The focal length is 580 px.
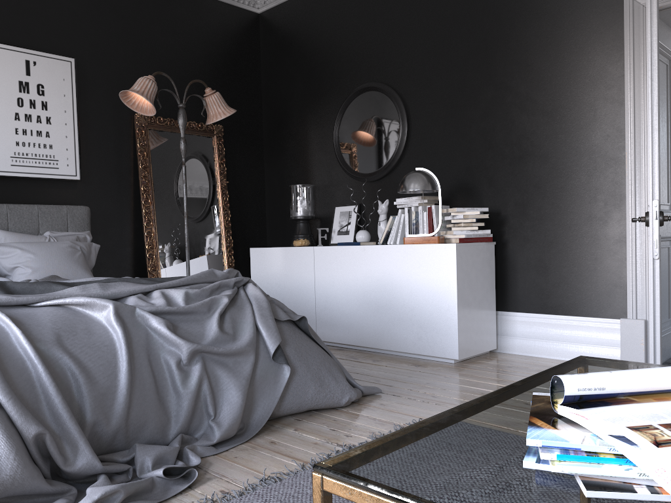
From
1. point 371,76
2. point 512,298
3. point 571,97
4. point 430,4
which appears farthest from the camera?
point 371,76

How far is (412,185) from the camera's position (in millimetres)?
4354

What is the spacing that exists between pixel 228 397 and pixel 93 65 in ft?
12.6

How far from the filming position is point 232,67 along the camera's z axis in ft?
20.7

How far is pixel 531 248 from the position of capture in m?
4.45

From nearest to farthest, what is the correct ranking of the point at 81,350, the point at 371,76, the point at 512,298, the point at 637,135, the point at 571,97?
the point at 81,350, the point at 637,135, the point at 571,97, the point at 512,298, the point at 371,76

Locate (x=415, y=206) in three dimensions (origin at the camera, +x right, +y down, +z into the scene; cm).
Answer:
(66, -47, 480)

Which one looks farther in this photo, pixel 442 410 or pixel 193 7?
pixel 193 7

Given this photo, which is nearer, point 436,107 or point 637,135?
point 637,135

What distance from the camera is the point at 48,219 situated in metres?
4.79

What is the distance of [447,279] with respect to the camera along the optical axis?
13.8ft

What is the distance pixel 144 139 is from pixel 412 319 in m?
3.07

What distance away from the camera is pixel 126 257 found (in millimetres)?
5455

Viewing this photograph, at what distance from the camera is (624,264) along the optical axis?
3988 mm

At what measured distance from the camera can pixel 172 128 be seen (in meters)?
5.72

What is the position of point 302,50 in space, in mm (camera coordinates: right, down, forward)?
(-348, -2239, 6105)

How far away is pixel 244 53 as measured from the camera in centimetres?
642

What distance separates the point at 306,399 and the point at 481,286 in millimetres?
1931

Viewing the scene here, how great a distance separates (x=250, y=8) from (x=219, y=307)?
4637 mm

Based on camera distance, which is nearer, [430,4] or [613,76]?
[613,76]

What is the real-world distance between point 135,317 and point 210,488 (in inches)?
35.4

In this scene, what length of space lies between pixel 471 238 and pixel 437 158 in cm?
95

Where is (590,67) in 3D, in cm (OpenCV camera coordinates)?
(179, -138, 408)
